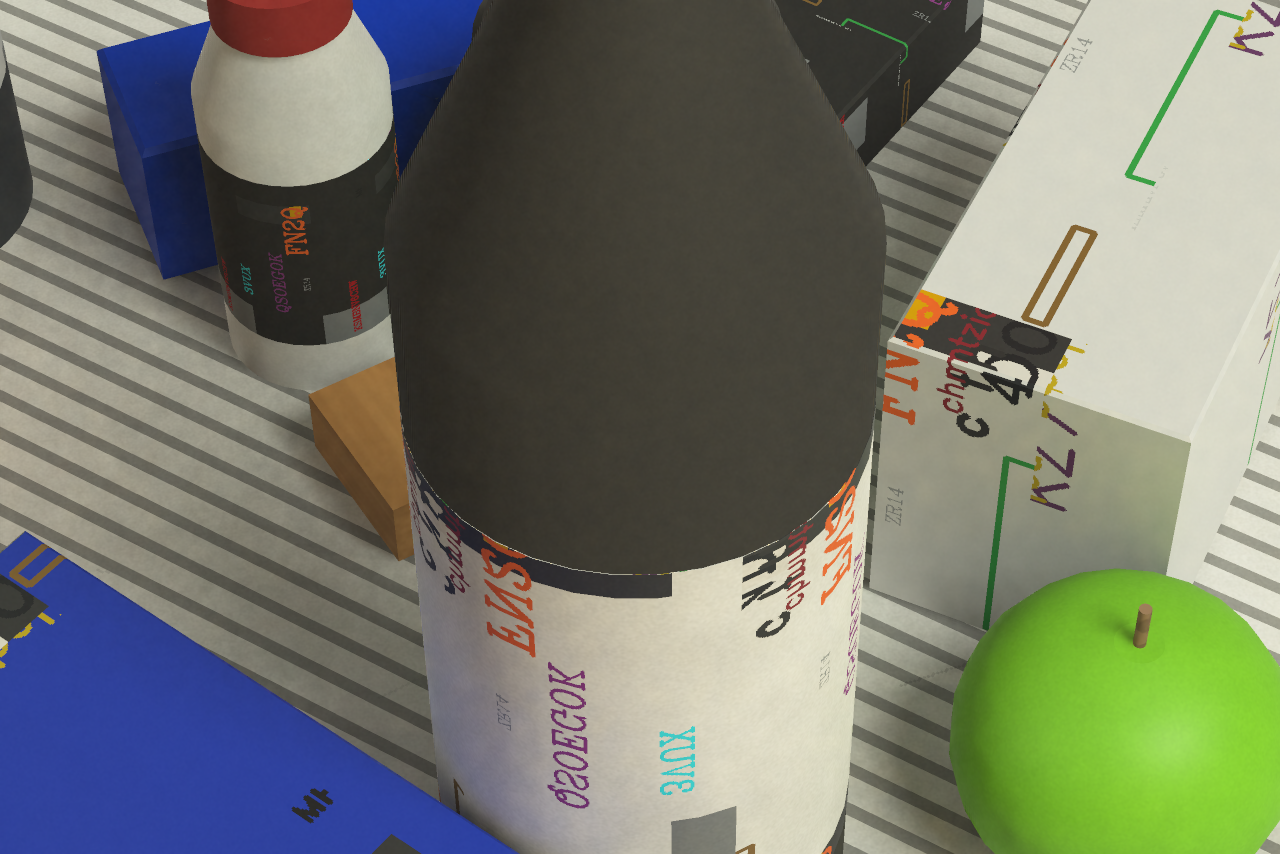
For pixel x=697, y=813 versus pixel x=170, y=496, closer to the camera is pixel x=697, y=813.
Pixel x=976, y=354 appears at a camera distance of 0.588 metres.
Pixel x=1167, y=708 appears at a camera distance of 0.555 metres.
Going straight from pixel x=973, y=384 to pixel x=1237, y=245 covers 0.064 metres.
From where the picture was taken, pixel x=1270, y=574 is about 0.652 metres away.
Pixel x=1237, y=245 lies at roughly 0.607 metres from the camera.
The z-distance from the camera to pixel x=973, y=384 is 0.589 metres.
